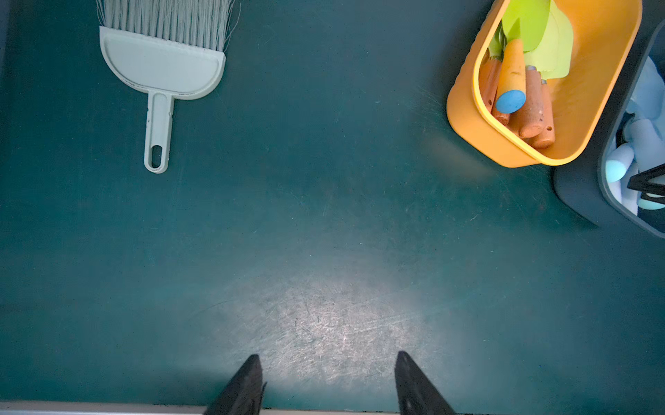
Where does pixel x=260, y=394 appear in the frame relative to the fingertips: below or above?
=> below
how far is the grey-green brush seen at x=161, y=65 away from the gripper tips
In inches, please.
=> roughly 12.1 inches
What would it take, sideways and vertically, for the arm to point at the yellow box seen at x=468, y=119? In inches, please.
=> right: 6.5 inches and up: 2.5 inches
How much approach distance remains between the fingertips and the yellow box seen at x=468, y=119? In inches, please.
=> roughly 9.1 inches
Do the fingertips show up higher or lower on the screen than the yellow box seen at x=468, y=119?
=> lower
